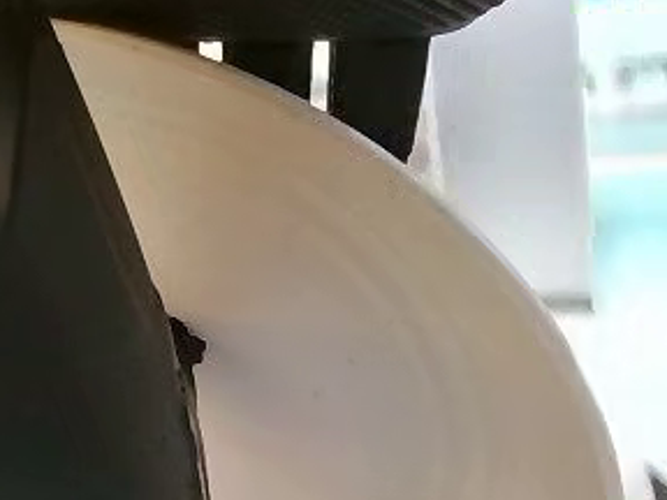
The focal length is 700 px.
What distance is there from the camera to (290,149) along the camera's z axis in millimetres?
94

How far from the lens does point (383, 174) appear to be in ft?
0.304

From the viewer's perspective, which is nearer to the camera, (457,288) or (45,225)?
(45,225)

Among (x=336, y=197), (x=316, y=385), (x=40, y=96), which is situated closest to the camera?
(x=40, y=96)

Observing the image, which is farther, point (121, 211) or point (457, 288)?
point (457, 288)

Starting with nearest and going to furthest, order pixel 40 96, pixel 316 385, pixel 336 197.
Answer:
pixel 40 96 → pixel 336 197 → pixel 316 385

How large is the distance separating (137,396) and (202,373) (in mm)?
63

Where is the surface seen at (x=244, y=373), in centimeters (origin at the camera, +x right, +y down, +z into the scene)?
(-1.8, 2.5, 14.2)

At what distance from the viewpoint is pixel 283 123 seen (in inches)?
3.59

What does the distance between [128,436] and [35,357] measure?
0.064 feet

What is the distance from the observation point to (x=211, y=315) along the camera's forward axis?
13.0cm

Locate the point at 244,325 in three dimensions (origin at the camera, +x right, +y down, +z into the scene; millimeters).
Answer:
(-17, 14, 134)

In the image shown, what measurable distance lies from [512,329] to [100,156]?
6.6cm

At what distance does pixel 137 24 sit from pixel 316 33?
0.94 inches

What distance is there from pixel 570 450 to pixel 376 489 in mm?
46

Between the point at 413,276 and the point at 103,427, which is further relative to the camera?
the point at 413,276

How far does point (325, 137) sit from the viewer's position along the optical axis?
0.091m

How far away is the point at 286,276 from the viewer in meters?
0.120

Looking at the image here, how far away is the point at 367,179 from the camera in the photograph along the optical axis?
0.309 ft

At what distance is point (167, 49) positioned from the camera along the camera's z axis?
0.274 ft

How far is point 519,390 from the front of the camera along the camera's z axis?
0.376ft

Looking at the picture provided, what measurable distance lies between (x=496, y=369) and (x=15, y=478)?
0.242 feet

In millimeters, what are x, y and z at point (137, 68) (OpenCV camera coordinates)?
(-24, -22, 85)
